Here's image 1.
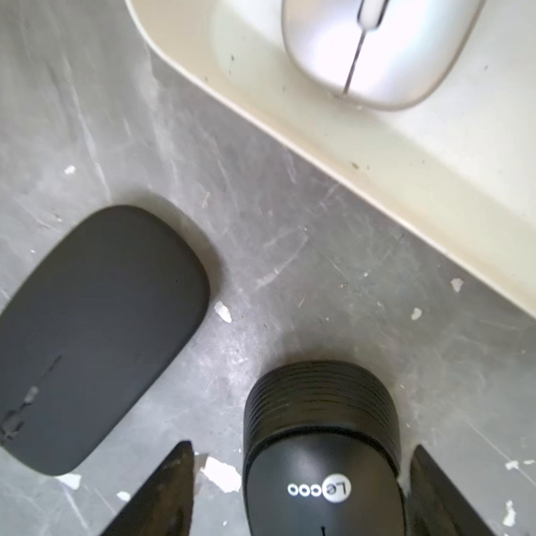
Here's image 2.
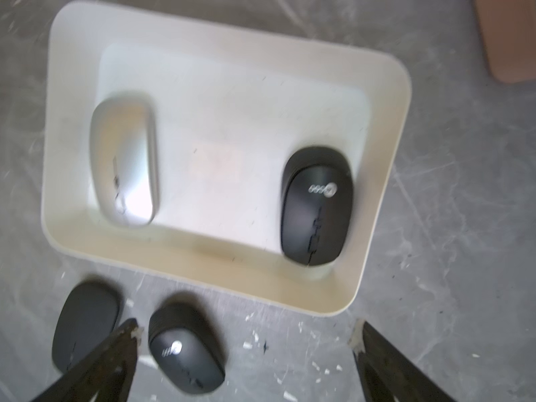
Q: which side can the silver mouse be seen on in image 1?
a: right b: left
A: a
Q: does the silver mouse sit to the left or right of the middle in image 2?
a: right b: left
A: b
